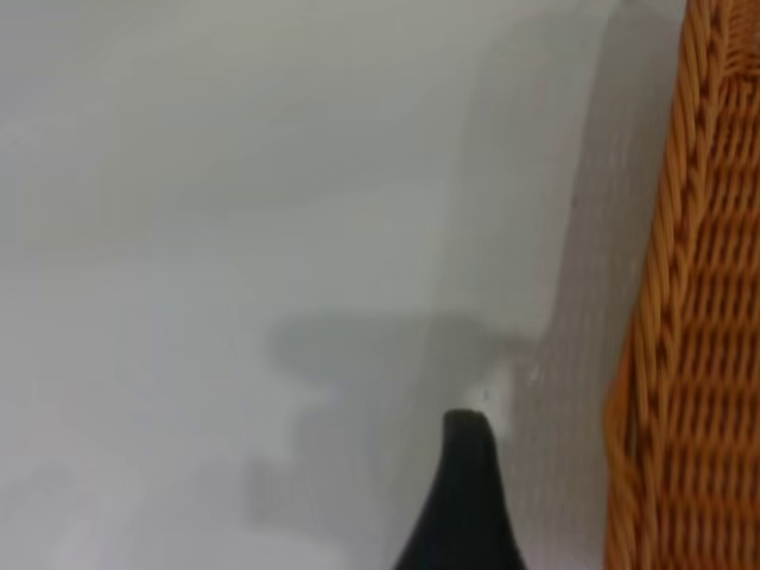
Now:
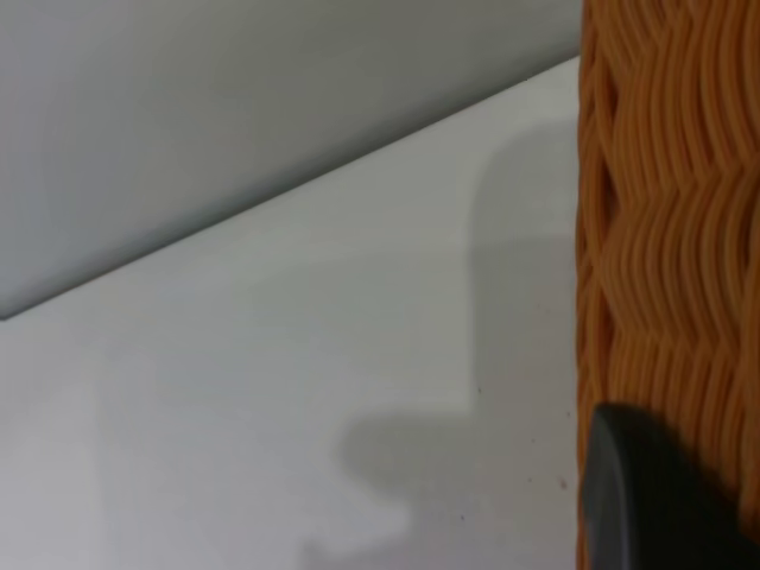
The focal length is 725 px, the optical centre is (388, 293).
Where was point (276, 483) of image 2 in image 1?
[299, 174]
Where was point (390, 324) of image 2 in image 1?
[429, 40]
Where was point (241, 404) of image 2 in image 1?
[272, 95]
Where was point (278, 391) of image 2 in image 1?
[310, 88]
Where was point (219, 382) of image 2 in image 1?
[251, 71]
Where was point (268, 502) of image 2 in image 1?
[290, 190]
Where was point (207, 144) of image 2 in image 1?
out of view
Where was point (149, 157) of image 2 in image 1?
out of view
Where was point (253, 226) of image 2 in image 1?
out of view
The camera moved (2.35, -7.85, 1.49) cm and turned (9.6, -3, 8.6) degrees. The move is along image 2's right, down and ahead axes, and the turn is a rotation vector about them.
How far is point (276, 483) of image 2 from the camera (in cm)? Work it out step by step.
In image 1: (299, 174)
Lens distortion: small
Corrected for the turn = (299, 174) rotated by (-9.6, 3, -8.6) degrees = (331, 308)
Parallax in y = 308 − 483 = -175 px
Pixels from centre = 308 − 293 = 15 px
Depth = (focal length × move down − pixels from centre × move ahead) ÷ parallax = (725 × (-7.85) − 15 × 1.49) ÷ (-175) = (-5691.25 − 22.35) ÷ (-175) = -5713.6 ÷ (-175) = 32.6 cm
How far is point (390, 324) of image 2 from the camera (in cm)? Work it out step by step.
In image 1: (429, 40)
Lens distortion: small
Corrected for the turn = (429, 40) rotated by (-9.6, 3, -8.6) degrees = (437, 163)
Parallax in y = 163 − 324 = -161 px
Pixels from centre = 163 − 293 = -130 px
Depth = (focal length × move down − pixels from centre × move ahead) ÷ parallax = (725 × (-7.85) − (-130) × 1.49) ÷ (-161) = (-5691.25 − (-193.7)) ÷ (-161) = -5497.55 ÷ (-161) = 34.1 cm
